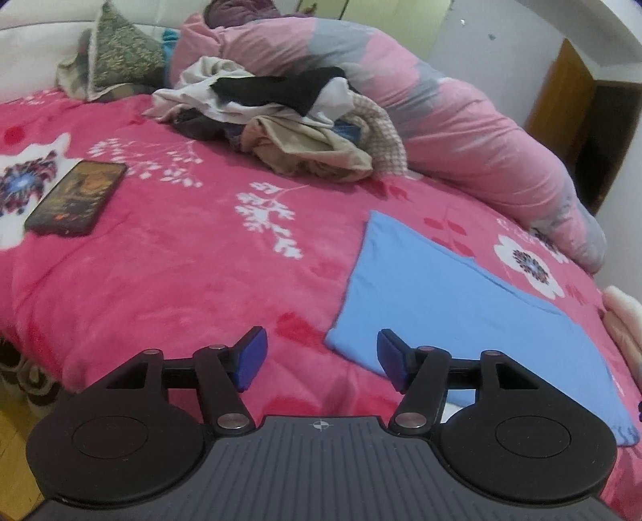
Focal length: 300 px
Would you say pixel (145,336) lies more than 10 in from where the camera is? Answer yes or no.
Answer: No
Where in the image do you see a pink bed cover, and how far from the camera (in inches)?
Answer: (181,281), 7.1 in
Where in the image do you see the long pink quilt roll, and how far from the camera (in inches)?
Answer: (441,120), 26.0 in
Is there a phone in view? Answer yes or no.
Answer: Yes
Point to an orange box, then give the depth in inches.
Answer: I can't tell, because I don't see any orange box.
